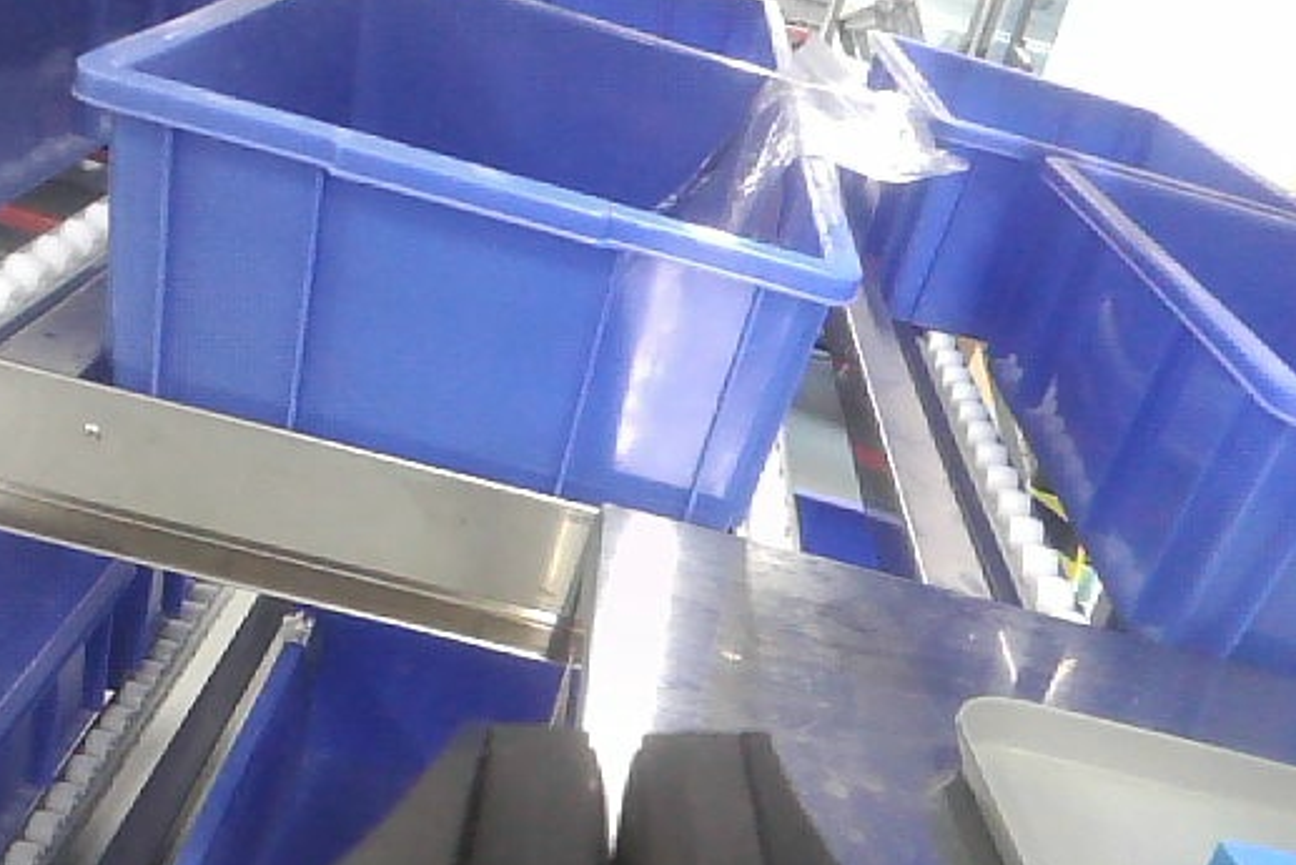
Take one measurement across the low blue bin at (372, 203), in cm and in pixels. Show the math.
Real span ≈ 31.8 cm
Opposite edges: (117, 139), (822, 316)
Apparent span = √((822 - 117)² + (316 - 139)²) = 727 px
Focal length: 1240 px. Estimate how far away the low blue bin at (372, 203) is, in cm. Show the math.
Distance from the camera = focal length · real span / apparent span = 1240 · 31.8 / 727 = 54.2 cm
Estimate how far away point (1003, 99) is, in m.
1.235
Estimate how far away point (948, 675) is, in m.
0.521
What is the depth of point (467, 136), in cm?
95.9
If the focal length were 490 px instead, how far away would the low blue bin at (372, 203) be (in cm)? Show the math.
Distance from the camera = focal length · real span / apparent span = 490 · 31.8 / 727 = 21.4 cm
